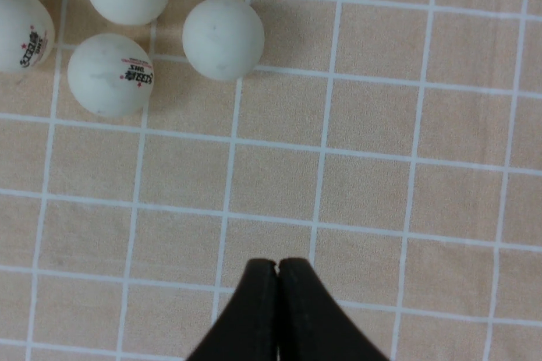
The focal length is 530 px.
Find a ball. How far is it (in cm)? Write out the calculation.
Pixel: (223, 38)
Opposite edges: (181, 38), (264, 38)
Size in the image = 264 − 181 = 83 px
Real size ≈ 3.9 cm
Depth = focal length × real size / size in the image = 530 × 3.9 / 83 = 24.9 cm
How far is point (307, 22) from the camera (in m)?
0.279
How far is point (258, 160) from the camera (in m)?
0.281
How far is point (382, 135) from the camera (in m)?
0.280
